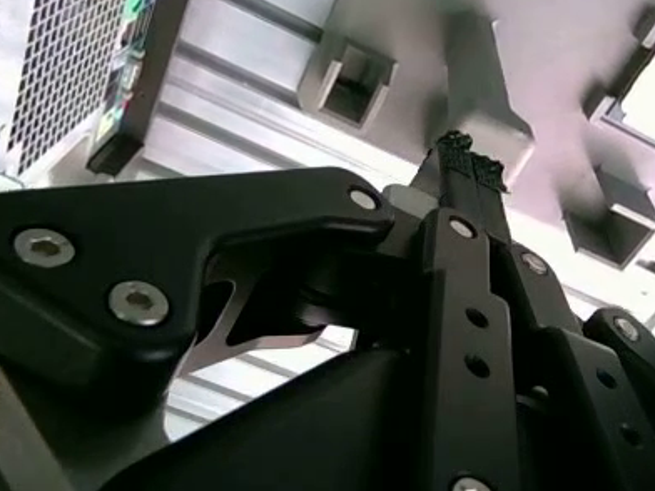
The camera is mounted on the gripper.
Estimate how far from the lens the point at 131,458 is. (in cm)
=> It's roughly 7.4cm from the lens.
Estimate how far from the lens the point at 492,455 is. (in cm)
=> It's roughly 7.0cm from the lens.
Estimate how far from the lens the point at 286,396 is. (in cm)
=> It's roughly 7.6cm from the lens.
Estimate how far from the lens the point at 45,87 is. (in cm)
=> It's roughly 25.6cm from the lens.
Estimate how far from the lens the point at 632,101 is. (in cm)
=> It's roughly 32.5cm from the lens.
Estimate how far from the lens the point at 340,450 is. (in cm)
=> It's roughly 7.2cm from the lens.
